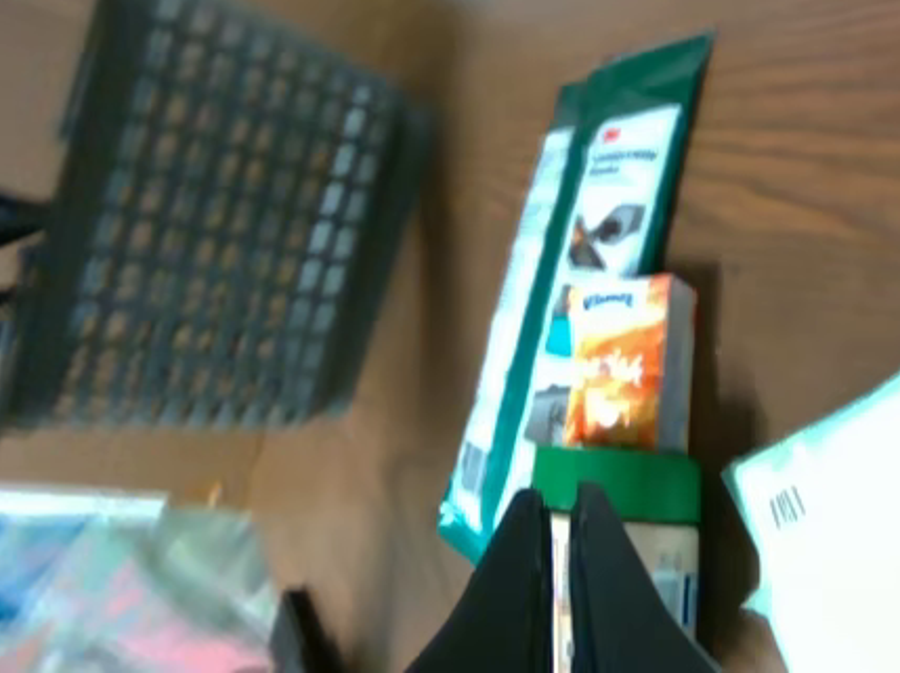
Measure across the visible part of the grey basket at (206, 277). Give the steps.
Physical size ≈ 26.5 cm
Opposite edges: (60, 186), (386, 275)
Size in the image = sqrt((386 - 60)^2 + (275 - 186)^2) = 338 px
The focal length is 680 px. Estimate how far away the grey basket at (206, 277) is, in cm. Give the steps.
Depth = focal length * physical size / size in the image = 680 * 26.5 / 338 = 53.3 cm
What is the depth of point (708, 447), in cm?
27.6
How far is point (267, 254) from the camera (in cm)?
58.2
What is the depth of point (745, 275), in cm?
28.0
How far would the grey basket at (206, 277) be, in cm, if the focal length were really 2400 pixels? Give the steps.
Depth = focal length * physical size / size in the image = 2400 * 26.5 / 338 = 188.2 cm
